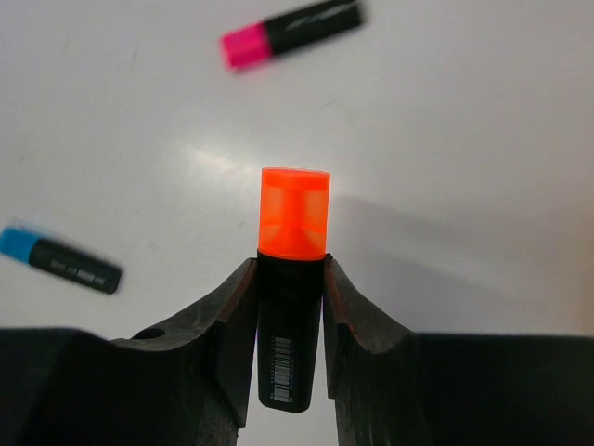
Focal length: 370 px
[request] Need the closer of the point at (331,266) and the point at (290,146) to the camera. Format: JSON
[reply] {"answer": "point at (331,266)"}
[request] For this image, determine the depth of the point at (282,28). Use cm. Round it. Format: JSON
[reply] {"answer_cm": 26}
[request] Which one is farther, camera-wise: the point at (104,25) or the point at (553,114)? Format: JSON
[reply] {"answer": "point at (104,25)"}
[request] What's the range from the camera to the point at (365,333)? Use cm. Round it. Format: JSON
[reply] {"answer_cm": 7}
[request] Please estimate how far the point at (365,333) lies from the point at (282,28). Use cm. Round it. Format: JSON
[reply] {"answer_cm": 24}
